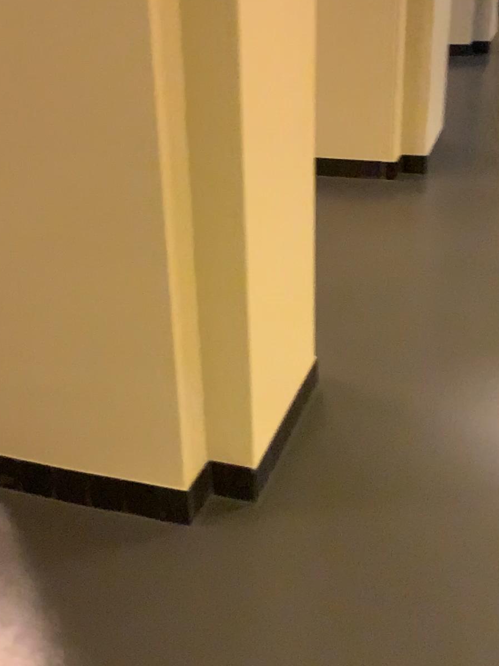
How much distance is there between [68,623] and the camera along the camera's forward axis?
1833 mm

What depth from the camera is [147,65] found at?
161 cm

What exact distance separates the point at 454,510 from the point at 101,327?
93 cm

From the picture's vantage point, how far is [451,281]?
326cm

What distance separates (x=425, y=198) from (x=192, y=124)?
255 cm

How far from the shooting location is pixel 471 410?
249cm

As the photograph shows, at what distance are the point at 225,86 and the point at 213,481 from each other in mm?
963

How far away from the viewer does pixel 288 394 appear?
2288 millimetres

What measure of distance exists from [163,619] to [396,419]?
923 mm

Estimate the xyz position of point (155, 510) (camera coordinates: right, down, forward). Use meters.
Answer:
(-0.23, 0.42, 2.13)

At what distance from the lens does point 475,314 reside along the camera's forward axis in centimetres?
301

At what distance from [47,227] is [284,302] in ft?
2.05

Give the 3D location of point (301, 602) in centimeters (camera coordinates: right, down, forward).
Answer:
(11, 56, 187)

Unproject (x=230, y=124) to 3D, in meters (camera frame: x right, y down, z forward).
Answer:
(-0.04, -0.42, 1.74)

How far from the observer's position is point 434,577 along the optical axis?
193 cm

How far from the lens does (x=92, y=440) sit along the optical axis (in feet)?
6.89

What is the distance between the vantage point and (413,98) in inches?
166
